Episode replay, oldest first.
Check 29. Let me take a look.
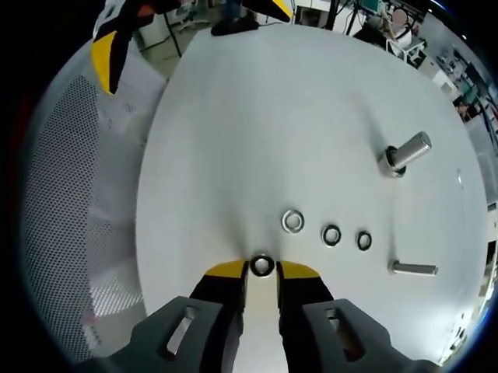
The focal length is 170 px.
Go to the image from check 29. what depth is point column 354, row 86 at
approximately 7.3 inches

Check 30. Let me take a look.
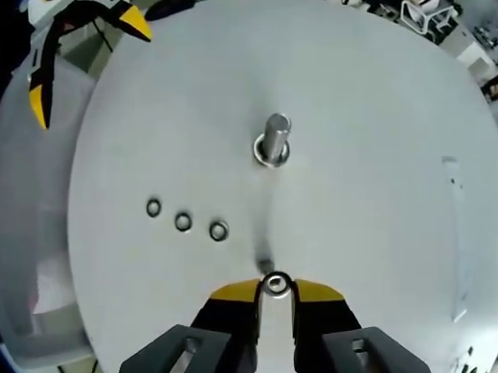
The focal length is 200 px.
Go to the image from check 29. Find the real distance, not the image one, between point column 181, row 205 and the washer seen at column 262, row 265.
approximately 3.5 inches

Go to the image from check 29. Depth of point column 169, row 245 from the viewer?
approximately 5.1 inches

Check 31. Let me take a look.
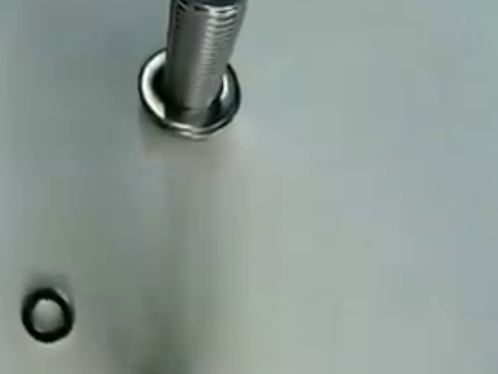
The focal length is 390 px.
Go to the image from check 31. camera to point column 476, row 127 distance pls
approximately 7.8 inches

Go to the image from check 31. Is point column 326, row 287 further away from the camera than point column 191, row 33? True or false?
true

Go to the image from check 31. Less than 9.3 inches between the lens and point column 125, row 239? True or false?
true

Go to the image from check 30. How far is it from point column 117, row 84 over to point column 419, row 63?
approximately 24.8 inches

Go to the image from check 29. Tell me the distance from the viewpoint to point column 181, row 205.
approximately 5.5 inches

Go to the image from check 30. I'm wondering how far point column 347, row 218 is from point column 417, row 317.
approximately 7.8 inches

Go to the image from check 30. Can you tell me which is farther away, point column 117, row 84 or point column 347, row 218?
point column 117, row 84

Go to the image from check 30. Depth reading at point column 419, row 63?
approximately 11.3 inches

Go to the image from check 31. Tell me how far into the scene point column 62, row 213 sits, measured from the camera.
approximately 5.0 inches

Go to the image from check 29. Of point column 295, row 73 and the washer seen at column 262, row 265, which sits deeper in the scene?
point column 295, row 73

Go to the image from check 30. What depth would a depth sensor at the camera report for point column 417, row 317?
approximately 6.4 inches

